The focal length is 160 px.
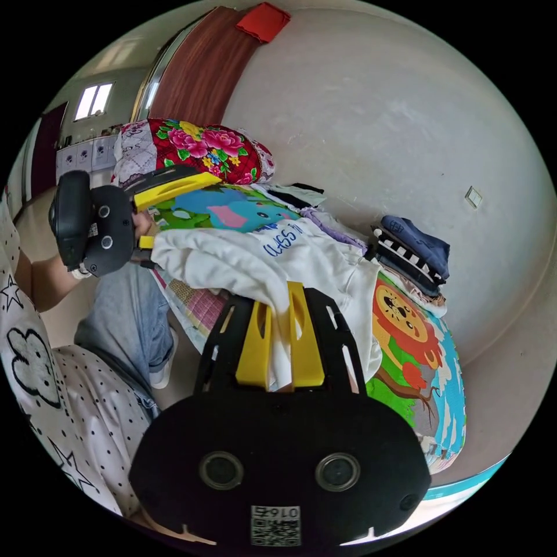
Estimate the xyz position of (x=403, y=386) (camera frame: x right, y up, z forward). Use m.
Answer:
(0.311, -0.257, 0.293)

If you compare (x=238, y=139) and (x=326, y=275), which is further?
(x=238, y=139)

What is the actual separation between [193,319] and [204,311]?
4.2 centimetres

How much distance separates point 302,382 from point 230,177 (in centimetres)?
119.9

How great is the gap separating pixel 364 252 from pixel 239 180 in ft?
3.166

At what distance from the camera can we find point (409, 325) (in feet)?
1.662

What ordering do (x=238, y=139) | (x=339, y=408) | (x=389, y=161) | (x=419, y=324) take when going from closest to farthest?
(x=339, y=408)
(x=419, y=324)
(x=389, y=161)
(x=238, y=139)

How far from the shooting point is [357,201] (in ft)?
3.586

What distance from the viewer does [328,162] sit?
1.056m

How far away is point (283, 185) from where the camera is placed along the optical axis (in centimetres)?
133.3

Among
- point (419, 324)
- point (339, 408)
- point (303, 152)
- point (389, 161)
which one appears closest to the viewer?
point (339, 408)

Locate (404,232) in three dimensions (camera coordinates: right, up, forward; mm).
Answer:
(659, 273, 698)

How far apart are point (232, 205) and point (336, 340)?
2.623ft

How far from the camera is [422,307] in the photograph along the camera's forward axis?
0.707 meters

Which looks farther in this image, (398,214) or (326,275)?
(398,214)

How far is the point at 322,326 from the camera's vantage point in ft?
0.265

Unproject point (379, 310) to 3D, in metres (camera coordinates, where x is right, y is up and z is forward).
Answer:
(0.346, -0.090, 0.507)

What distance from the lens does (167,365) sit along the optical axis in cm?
66.1

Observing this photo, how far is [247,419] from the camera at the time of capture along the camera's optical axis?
41 millimetres

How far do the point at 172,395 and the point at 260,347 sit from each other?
0.969 m

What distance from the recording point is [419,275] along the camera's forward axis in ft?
2.216

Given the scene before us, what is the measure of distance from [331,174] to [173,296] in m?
1.347

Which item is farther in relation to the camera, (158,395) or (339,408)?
(158,395)
